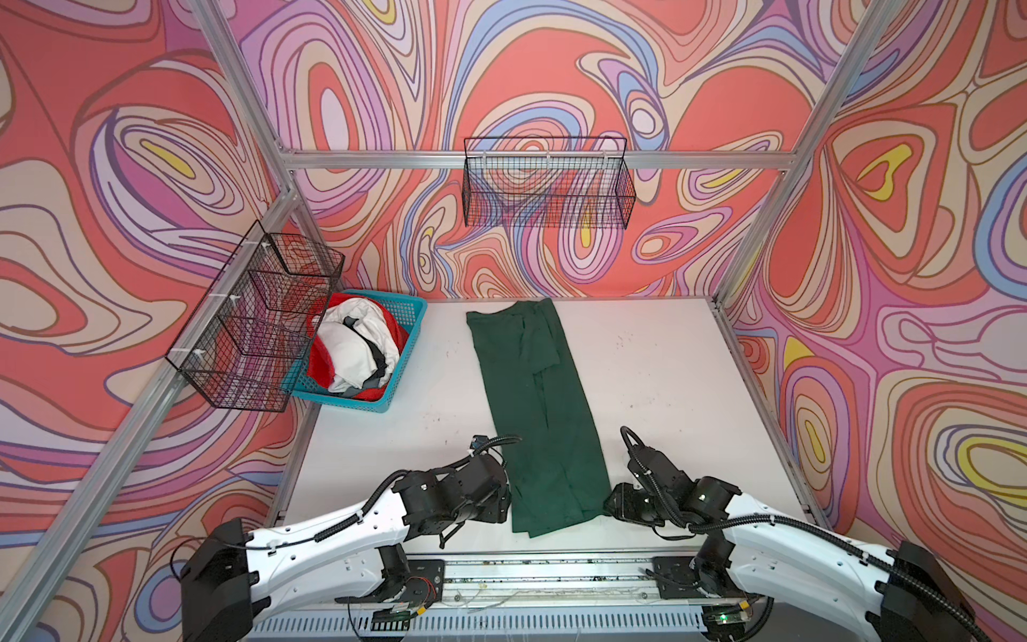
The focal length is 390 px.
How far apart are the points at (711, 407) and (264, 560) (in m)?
0.966
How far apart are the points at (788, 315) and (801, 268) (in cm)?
13.1
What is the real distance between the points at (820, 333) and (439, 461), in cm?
85.9
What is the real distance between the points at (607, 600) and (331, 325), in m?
0.849
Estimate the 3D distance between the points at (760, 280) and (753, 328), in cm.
13.7
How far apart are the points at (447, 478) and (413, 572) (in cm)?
28.3
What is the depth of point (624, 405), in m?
1.003
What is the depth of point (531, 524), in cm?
80.8
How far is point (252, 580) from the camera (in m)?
0.416
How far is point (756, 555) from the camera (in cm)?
60.9
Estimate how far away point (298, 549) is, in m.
0.450
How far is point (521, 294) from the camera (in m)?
1.287
